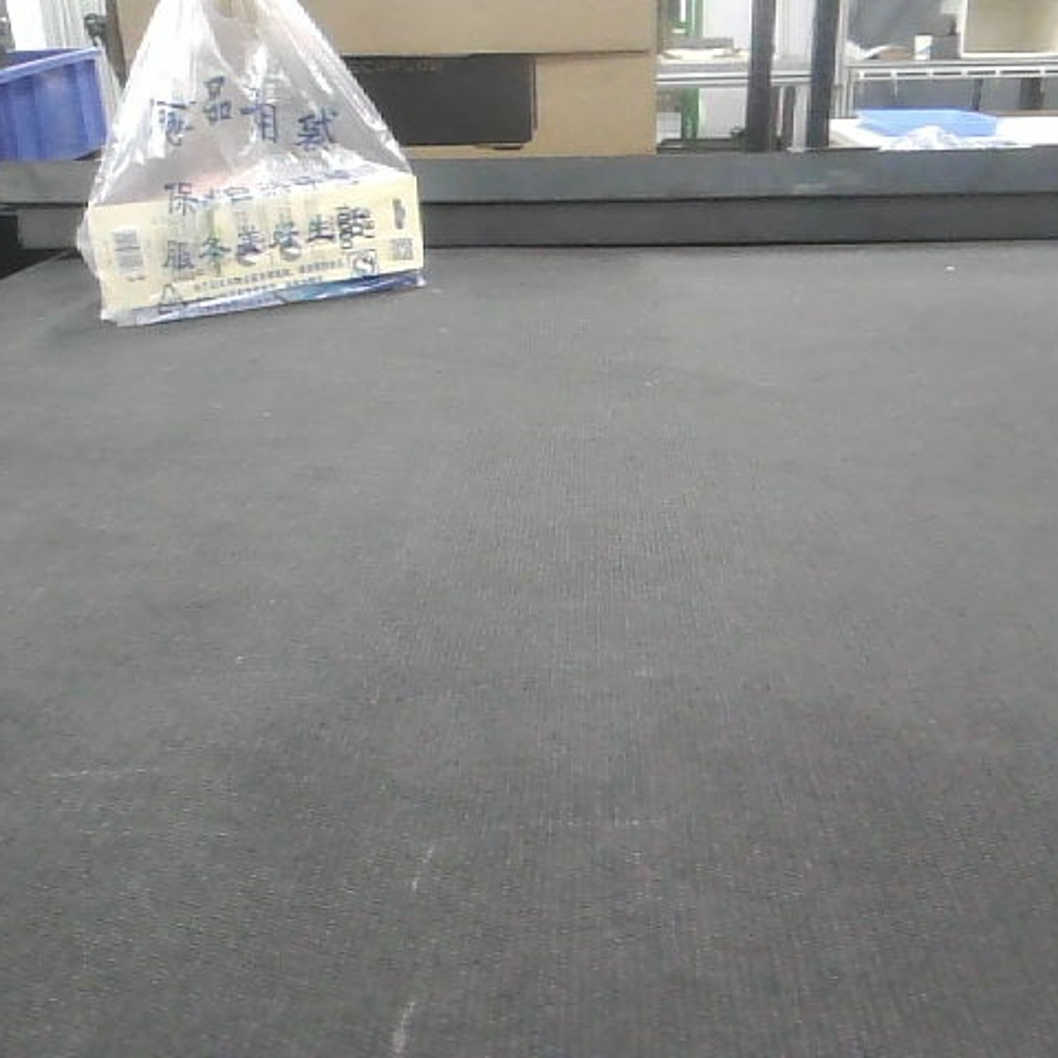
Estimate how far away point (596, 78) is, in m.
0.984
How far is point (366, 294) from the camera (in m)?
0.838
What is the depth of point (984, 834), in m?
0.275
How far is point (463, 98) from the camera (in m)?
0.989
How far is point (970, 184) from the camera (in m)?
0.957
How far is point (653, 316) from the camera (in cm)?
76.2
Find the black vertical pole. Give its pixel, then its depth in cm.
(761, 49), 195.8 cm
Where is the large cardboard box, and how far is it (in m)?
(596, 62), 0.979 m
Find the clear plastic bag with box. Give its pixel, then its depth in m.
(267, 179), 0.790 m
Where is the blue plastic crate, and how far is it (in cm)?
(40, 102), 180.2 cm
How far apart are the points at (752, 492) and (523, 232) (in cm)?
59.0
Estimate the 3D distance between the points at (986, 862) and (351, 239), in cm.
68.7
